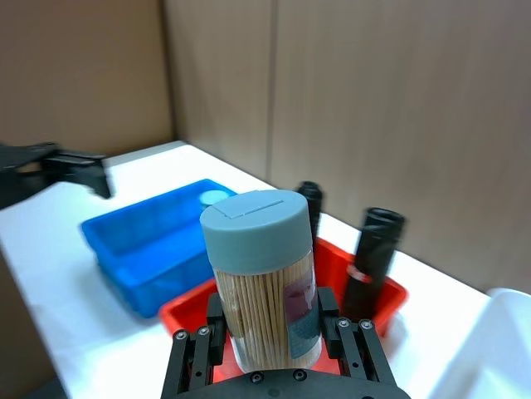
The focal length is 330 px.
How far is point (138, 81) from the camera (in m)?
0.84
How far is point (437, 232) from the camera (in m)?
0.51
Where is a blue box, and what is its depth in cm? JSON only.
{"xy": [148, 243], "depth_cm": 55.2}
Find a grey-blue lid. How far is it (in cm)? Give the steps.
Pixel: (257, 233)
Edge pixels: (206, 242), (309, 222)
Size in pixels = sqrt((309 - 206)^2 + (242 - 222)^2) = 105 px
Actual size: about 4.1 cm
Depth = focal length * actual size / size in pixels = 330 * 4.1 / 105 = 12.9 cm
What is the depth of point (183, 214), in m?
0.60
